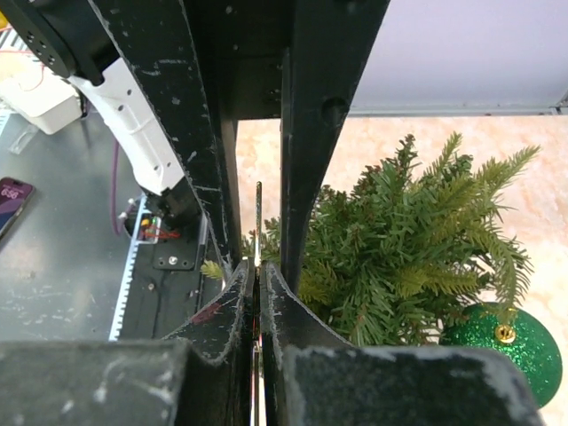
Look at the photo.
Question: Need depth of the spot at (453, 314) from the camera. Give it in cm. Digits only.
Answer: 27.9

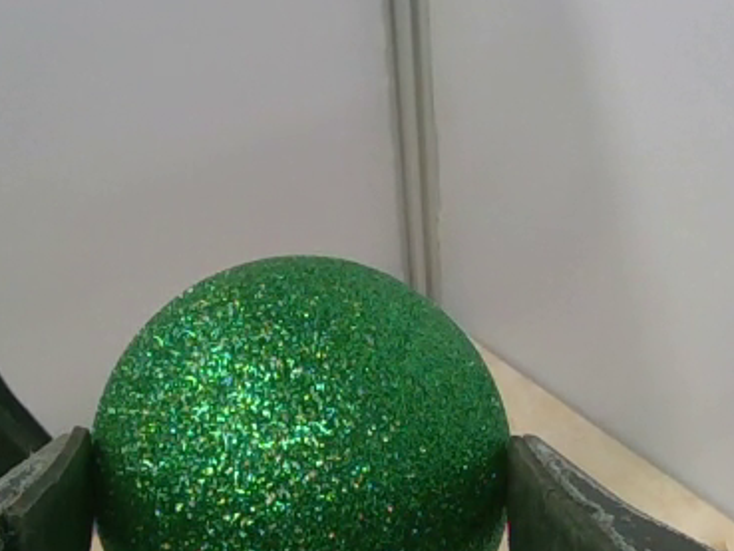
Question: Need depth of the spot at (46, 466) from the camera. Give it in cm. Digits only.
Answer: 12.1

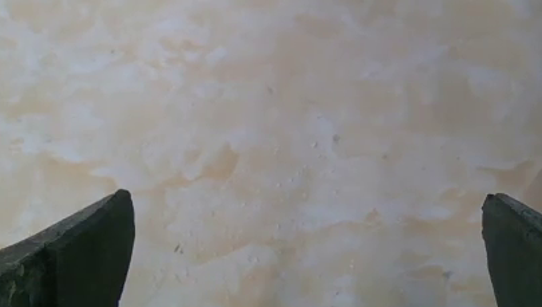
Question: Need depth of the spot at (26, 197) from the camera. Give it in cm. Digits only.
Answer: 29.3

